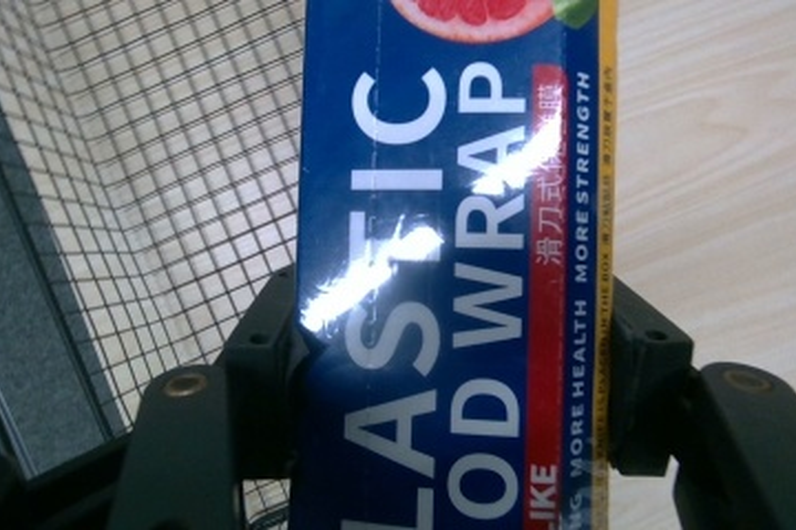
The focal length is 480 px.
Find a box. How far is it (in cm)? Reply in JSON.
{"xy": [443, 221], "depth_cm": 7.6}
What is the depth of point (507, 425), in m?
0.076
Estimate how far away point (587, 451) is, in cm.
7.6
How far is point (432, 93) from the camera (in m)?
0.076
